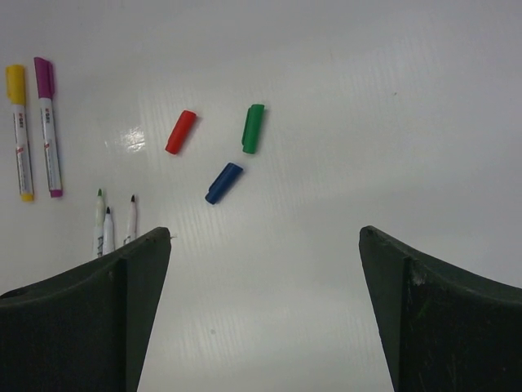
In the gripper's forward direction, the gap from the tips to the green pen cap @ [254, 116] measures 14.4 cm.
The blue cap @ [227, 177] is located 13.6 cm from the end effector's fingertips.
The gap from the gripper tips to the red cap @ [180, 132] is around 17.4 cm.
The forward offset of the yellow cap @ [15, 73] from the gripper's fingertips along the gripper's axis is 22.2 cm.
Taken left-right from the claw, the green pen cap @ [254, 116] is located 0.8 cm to the left.
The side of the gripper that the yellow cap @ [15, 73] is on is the left.
